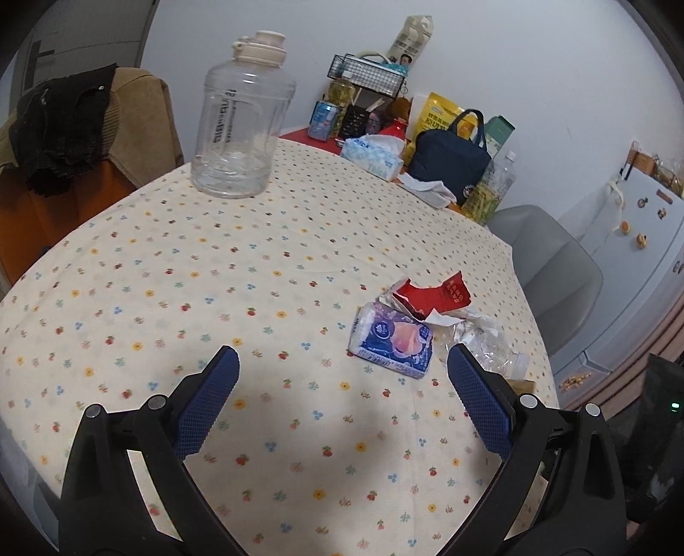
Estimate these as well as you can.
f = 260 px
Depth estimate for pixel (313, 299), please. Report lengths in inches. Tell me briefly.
The estimated depth of pixel (313, 299) from the camera is 9.7 in.
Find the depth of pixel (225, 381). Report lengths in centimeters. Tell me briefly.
The range from the camera to pixel (225, 381) is 9.4 cm.
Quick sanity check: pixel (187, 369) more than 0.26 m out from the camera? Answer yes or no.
no
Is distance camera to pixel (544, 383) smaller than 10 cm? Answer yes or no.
no
